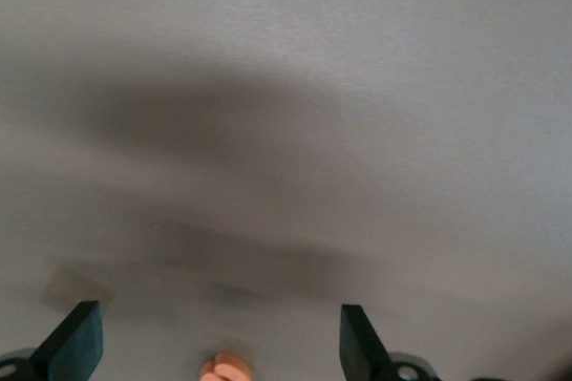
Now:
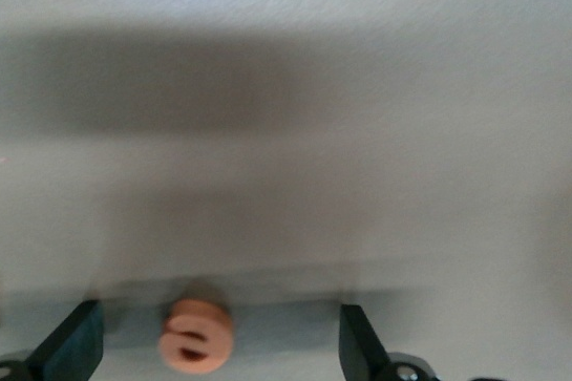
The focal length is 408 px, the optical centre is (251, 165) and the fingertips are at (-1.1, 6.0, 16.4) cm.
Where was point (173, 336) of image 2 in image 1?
[213, 376]
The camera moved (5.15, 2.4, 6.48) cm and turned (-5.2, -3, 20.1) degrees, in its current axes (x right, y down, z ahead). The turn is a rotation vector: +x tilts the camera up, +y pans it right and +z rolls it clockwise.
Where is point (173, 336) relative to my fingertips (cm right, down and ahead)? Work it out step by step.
In image 1: (213, 376)
Lens distortion: small
Without the rotation = (213, 376) rotated by (5.2, 3, -20.1) degrees = (301, 328)
Disparity in x = 301 - 173 = 128 px
Pixels from centre = 301 - 251 = 50 px
Depth = (focal length * move right - pixels from centre * move ahead) / disparity = (408 * 5.15 - 50 * 6.48) / 128 = (2101.2 - 324) / 128 = 1777.2 / 128 = 13.9 cm
Right of the camera = (x - centre x) * depth / focal length = (173 - 251) * 13.9 / 408 = -2.7 cm
Down from the camera = (y - centre y) * depth / focal length = (336 - 165) * 13.9 / 408 = 5.8 cm
Offset = (right, down, depth) - fingertips = (-2.7, 5.8, 13.9) - (-1.1, 6.0, 16.4) = (-1.6, -0.2, -2.5) cm
Would the fingertips close on that exact spot? yes
